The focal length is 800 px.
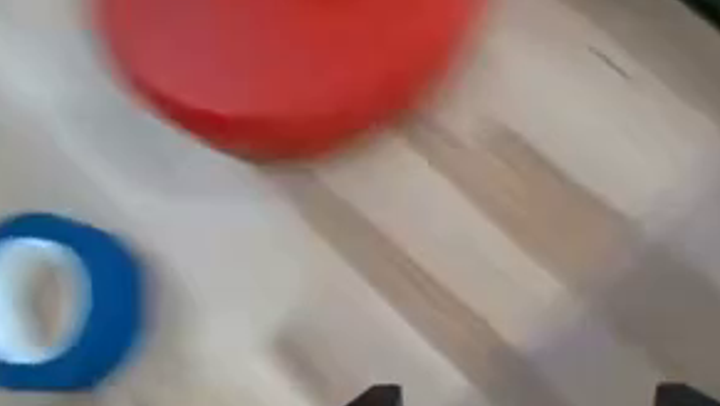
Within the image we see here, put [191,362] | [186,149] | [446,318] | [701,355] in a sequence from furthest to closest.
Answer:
1. [186,149]
2. [191,362]
3. [446,318]
4. [701,355]

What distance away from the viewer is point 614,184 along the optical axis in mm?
257

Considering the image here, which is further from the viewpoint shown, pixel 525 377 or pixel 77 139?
pixel 77 139

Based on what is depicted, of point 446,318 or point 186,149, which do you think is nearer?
point 446,318

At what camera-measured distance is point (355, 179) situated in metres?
0.284

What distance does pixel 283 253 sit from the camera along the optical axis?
286 mm

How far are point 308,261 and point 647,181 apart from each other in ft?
0.387

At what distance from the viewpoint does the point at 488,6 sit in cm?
28.1

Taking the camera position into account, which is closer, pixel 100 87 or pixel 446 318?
pixel 446 318

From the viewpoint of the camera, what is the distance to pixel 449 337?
0.262m

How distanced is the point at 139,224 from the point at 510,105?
0.465ft

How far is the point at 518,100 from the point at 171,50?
0.119 m

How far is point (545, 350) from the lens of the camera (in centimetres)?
25.1

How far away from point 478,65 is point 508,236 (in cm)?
6.1

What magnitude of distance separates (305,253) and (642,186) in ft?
0.383

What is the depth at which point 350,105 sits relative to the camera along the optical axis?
0.265 m

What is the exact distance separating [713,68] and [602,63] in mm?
36

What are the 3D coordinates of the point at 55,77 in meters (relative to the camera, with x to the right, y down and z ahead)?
(-0.116, -0.047, 0.332)

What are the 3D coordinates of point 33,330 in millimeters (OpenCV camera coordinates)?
(-115, 46, 298)

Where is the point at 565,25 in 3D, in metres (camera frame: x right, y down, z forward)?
(0.071, -0.061, 0.274)

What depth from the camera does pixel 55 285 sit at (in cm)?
30.5

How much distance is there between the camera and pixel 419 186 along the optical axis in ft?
0.906

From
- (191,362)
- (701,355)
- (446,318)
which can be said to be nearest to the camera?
(701,355)
